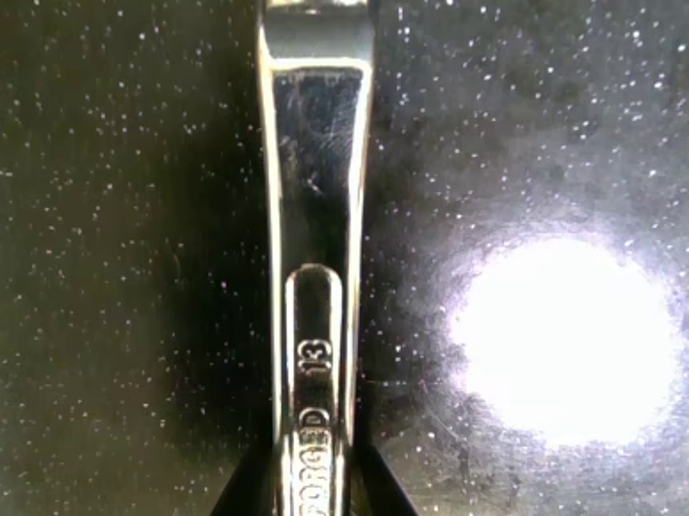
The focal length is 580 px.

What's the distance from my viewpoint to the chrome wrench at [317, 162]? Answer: The estimated depth of the chrome wrench at [317, 162] from the camera is 7.3 centimetres.
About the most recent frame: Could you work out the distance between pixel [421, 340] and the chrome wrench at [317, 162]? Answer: Straight-line distance, pixel [421, 340] to the chrome wrench at [317, 162]: 3.7 centimetres.
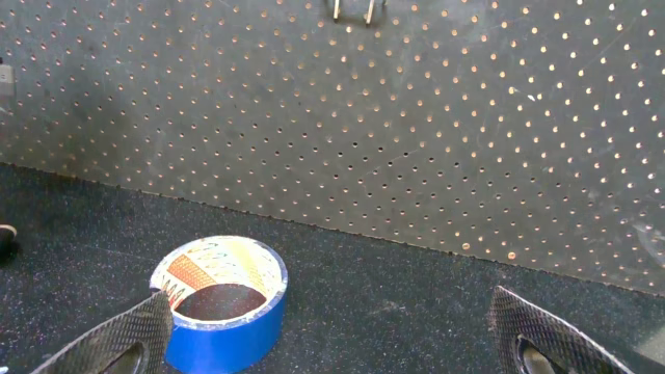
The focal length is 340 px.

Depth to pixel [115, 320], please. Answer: The estimated depth of pixel [115, 320] from the camera is 7.5 centimetres.
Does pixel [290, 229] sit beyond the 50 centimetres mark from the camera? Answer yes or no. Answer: no
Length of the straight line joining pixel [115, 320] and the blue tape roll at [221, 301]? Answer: The actual distance between pixel [115, 320] and the blue tape roll at [221, 301] is close to 21.8 centimetres.
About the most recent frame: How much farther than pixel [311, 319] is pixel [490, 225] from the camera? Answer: The depth of pixel [490, 225] minus the depth of pixel [311, 319] comes out to 8.2 centimetres.
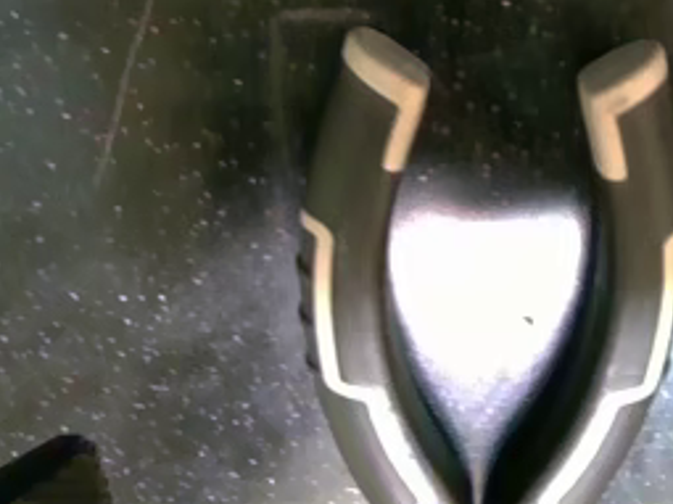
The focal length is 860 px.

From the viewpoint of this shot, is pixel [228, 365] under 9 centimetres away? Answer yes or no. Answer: no
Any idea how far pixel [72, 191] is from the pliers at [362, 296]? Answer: Taking depth into account, pixel [72, 191] and the pliers at [362, 296] are 4.9 centimetres apart.
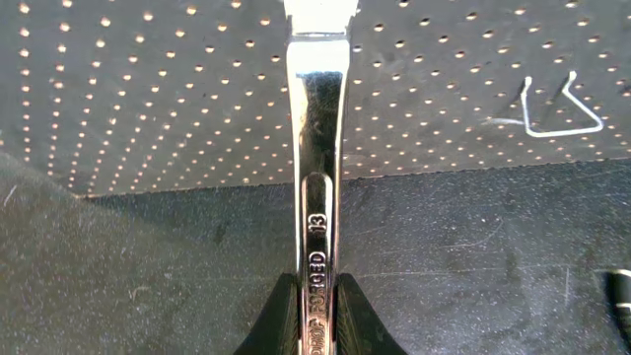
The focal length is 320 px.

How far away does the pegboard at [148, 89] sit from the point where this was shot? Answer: The camera's distance to the pegboard at [148, 89] comes out to 22.5 centimetres.
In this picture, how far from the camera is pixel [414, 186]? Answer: The depth of pixel [414, 186] is 31.7 centimetres.
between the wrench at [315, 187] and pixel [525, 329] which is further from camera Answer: Of the two, the wrench at [315, 187] and pixel [525, 329], the farther is pixel [525, 329].
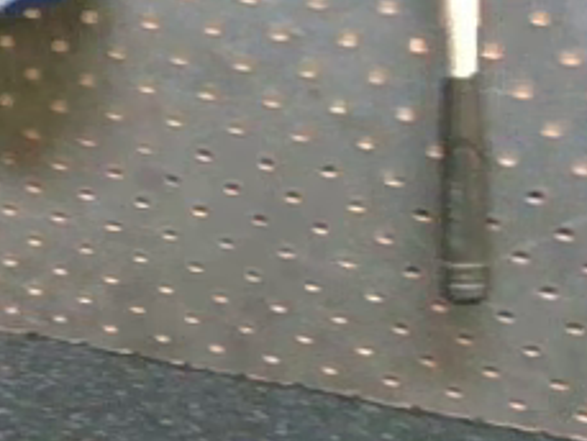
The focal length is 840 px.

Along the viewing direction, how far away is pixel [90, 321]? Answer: The camera is separated from pixel [90, 321] by 39.0 centimetres.
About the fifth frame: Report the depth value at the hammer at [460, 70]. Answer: Along the camera's viewing axis, the hammer at [460, 70] is 30.7 centimetres out.
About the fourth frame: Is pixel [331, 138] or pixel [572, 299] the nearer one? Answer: Of pixel [572, 299] and pixel [331, 138], the one nearer the lens is pixel [331, 138].
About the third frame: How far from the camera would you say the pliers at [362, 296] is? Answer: The pliers at [362, 296] are at a depth of 12.3 centimetres.
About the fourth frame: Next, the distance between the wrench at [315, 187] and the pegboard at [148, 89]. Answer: A straight line from the wrench at [315, 187] to the pegboard at [148, 89] would be 20.0 centimetres long.
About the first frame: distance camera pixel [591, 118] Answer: The camera is separated from pixel [591, 118] by 8.9 centimetres.
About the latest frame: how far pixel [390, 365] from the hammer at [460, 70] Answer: Pixel [390, 365] and the hammer at [460, 70] are 13.3 centimetres apart.
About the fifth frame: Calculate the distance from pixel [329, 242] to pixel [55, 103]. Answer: The straight-line distance between pixel [329, 242] and pixel [55, 103] is 13.1 centimetres.
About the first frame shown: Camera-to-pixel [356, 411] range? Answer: The distance between the lens and pixel [356, 411] is 9.7 centimetres.
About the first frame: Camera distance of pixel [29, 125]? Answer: Pixel [29, 125] is at a depth of 8.4 centimetres.
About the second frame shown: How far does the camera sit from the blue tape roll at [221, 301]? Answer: The depth of the blue tape roll at [221, 301] is 27.9 centimetres.
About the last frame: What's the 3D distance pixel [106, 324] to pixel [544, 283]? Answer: The 3D distance between pixel [106, 324] and pixel [544, 283] comes to 18.9 centimetres.
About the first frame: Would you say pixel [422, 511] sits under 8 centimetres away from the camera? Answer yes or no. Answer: no
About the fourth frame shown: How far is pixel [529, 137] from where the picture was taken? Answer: The camera sees pixel [529, 137] at a depth of 27.3 centimetres.
